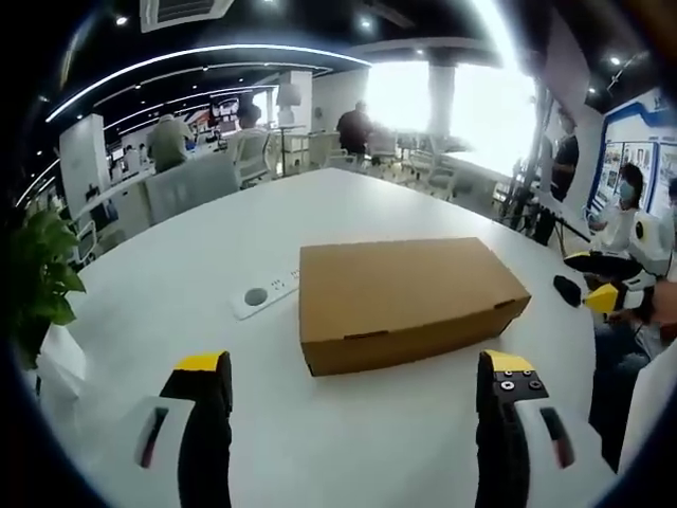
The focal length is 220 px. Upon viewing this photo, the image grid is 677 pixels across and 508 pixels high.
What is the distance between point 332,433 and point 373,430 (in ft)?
0.150

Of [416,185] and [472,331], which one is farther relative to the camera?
[416,185]

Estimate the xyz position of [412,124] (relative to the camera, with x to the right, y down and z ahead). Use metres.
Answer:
(1.314, -2.871, 4.038)

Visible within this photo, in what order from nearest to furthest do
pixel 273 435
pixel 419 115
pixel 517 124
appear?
pixel 273 435, pixel 517 124, pixel 419 115

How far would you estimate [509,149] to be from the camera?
2.906 metres

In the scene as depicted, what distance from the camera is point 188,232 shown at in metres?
0.531

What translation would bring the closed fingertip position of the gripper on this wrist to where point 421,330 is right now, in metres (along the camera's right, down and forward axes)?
(0.075, 0.022, 0.088)

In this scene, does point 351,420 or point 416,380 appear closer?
point 351,420

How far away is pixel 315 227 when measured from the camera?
55.5 cm

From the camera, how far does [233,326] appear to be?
0.987 feet

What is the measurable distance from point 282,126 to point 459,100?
3324 mm

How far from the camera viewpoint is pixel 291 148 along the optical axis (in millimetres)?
3951

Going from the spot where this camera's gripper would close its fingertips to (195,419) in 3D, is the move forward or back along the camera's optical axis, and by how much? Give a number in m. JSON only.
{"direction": "back", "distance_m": 0.078}

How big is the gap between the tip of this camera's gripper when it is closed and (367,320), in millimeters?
91

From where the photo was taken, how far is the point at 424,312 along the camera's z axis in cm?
22.0

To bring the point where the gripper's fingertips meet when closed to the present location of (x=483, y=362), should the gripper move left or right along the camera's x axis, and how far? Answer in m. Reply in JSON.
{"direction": "right", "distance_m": 0.069}

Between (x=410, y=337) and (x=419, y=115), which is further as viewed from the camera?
(x=419, y=115)

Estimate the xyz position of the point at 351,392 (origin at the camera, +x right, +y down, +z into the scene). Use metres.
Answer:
(0.002, 0.159, 0.234)

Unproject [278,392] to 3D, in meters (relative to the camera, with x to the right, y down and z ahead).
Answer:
(-0.087, 0.162, 0.228)

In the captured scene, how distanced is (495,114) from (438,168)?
2.433m

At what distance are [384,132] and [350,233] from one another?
3680mm

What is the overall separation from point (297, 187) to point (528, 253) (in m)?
0.821

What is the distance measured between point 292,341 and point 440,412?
0.218m

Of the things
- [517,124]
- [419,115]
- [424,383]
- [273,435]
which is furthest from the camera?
[419,115]

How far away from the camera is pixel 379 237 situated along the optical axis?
0.524 metres

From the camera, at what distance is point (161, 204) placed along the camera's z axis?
0.702m

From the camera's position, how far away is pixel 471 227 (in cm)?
60.2
